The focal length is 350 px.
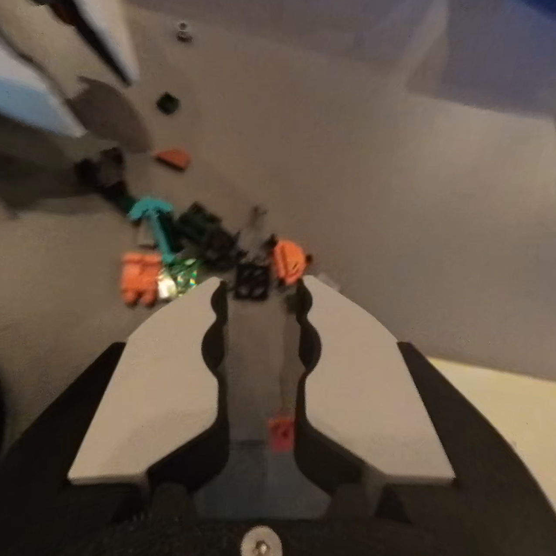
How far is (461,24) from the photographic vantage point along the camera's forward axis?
246 mm

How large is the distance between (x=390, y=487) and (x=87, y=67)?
21.8 cm

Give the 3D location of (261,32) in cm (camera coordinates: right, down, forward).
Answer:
(-1.1, -13.7, 20.9)

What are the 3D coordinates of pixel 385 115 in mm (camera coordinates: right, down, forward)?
(61, -92, 213)

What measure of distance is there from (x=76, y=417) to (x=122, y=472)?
0.060 feet

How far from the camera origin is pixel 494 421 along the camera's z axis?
0.171 metres

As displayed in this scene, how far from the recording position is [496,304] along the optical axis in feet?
0.644

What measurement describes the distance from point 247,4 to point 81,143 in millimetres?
126

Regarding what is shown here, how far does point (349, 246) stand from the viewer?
18.6 cm

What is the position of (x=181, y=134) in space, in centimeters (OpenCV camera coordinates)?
(-5.0, -7.1, 18.1)

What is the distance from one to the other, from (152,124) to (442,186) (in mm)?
161

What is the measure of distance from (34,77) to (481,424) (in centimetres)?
16.3

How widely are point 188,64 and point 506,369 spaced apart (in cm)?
23.3

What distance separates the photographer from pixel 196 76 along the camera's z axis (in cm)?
19.2

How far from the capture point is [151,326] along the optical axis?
0.098 m

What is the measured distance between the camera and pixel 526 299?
20.2 cm

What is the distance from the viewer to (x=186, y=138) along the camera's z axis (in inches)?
7.13

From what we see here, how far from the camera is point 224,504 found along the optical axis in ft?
0.457
